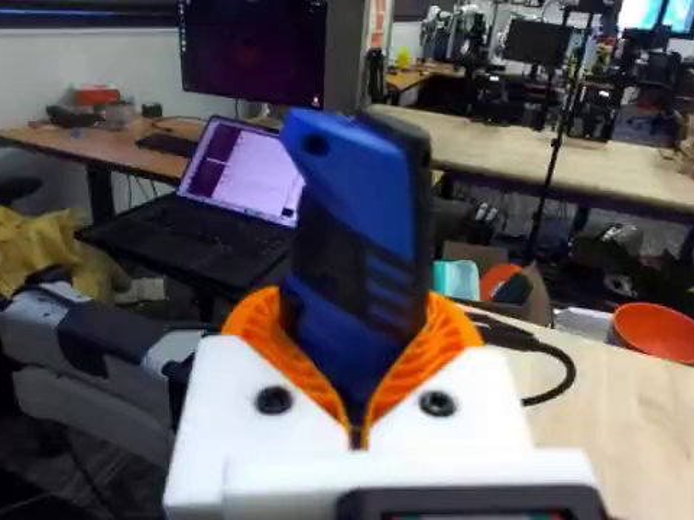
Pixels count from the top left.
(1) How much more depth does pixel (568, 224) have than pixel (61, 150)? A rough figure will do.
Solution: 1.5 m
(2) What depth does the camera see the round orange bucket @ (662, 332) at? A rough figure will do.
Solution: 1.0 m
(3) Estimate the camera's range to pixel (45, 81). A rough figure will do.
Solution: 2.0 m
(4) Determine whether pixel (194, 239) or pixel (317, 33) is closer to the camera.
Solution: Pixel (194, 239)
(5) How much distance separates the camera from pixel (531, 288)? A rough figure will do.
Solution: 1.0 m
